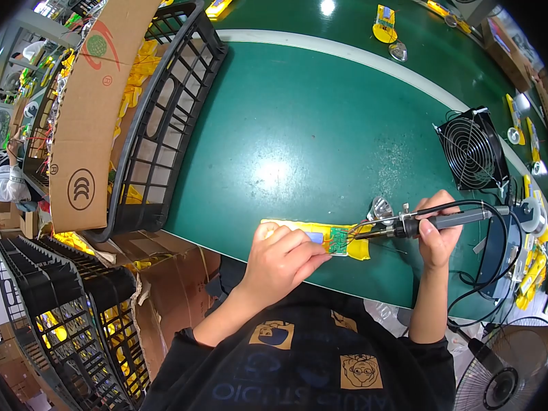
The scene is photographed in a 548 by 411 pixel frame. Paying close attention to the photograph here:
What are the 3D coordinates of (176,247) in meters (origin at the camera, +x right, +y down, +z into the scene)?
(-0.311, 0.131, 0.613)

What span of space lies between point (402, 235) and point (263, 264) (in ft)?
0.545

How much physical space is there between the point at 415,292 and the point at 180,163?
465 mm

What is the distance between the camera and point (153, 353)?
0.323 meters

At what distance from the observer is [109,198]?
0.669 ft

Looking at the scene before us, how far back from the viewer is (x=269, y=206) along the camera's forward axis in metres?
0.321

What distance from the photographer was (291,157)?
0.316 meters

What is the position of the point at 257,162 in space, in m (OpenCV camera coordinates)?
(-0.025, -0.067, 0.322)

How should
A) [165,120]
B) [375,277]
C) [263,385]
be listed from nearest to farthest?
1. [263,385]
2. [165,120]
3. [375,277]

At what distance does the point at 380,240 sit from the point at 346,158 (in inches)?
5.39

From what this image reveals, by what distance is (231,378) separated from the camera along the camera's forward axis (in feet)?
0.585

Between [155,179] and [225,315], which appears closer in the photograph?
[225,315]

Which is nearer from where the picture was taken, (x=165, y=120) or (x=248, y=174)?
(x=165, y=120)

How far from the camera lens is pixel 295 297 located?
376 millimetres

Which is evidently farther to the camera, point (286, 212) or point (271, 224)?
point (286, 212)

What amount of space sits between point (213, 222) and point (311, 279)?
18.2 centimetres

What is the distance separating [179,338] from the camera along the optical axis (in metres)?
0.293

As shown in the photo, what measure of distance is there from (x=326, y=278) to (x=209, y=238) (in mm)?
201

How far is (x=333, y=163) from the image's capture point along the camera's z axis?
308 mm

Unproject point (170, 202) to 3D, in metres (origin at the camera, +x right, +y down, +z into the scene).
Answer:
(-0.177, -0.008, 0.328)

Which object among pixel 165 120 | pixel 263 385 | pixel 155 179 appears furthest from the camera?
pixel 155 179

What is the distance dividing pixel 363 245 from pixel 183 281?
1.702 feet

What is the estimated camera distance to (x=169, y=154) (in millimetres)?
327
